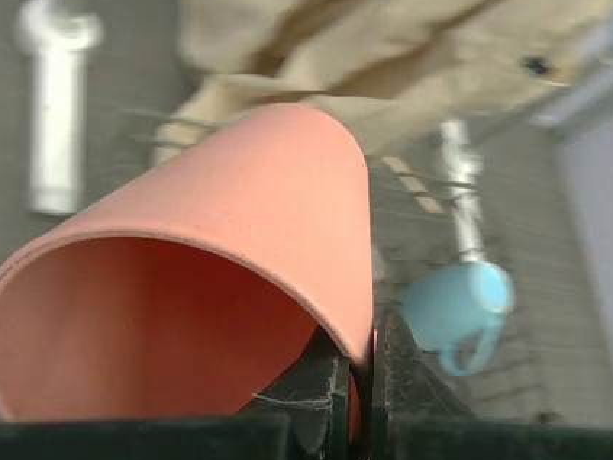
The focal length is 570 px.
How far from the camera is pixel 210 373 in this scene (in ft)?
0.55

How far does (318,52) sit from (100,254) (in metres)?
0.39

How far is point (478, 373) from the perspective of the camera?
65.2 cm

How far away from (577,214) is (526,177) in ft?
0.42

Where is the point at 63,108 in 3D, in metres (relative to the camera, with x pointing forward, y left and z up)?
(0.512, 0.206, 0.103)

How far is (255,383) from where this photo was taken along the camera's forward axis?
0.17 m

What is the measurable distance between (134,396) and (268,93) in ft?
1.35

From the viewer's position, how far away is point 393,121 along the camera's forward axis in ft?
1.42

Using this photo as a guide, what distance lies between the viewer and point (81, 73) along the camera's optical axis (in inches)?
22.02

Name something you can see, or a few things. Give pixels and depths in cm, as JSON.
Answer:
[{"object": "salmon-pink cup", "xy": [193, 260], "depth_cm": 17.8}]

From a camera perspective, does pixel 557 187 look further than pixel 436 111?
Yes

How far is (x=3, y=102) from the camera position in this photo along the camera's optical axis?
51.0 cm

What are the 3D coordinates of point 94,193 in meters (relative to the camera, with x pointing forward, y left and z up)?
(0.514, 0.182, 0.031)

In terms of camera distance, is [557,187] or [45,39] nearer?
[45,39]

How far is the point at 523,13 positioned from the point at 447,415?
0.34 meters

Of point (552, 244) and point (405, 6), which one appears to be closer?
point (405, 6)

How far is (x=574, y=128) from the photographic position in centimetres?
99.9

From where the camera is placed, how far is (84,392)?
0.458 feet
